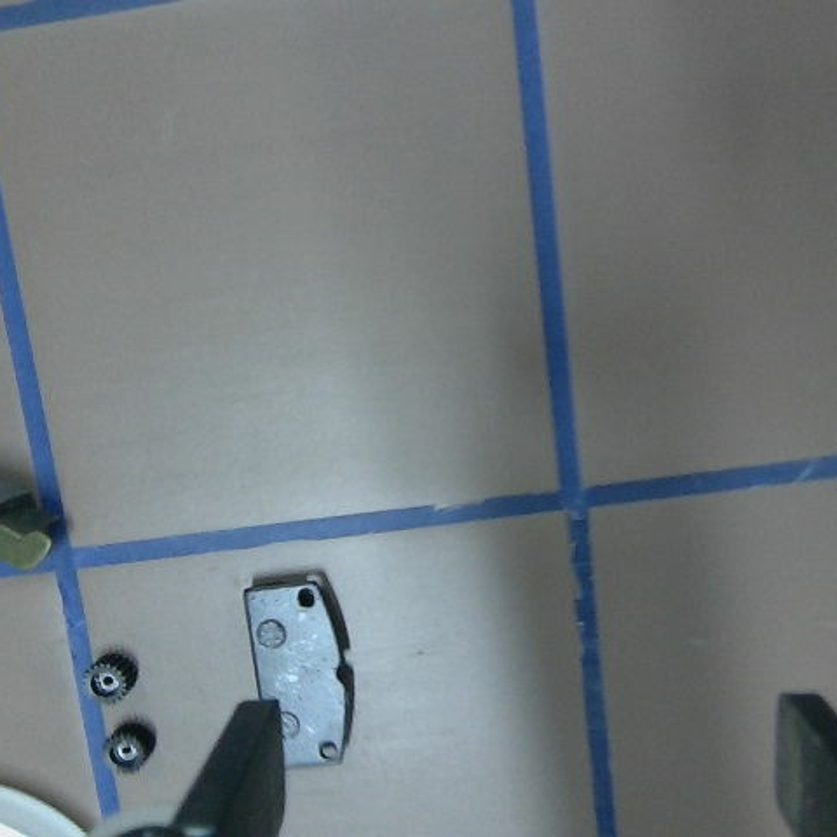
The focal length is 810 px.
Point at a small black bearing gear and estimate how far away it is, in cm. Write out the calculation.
Location: (110, 679)
Edge pixels: (94, 695), (132, 657)
Size in pixels = √((132 − 94)² + (695 − 657)²) = 54 px
Actual size ≈ 2.4 cm
Depth = focal length × actual size ÷ size in pixels = 810 × 2.4 ÷ 54 = 36.0 cm
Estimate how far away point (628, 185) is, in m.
0.348
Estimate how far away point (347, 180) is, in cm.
35.2
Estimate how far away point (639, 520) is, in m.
0.367
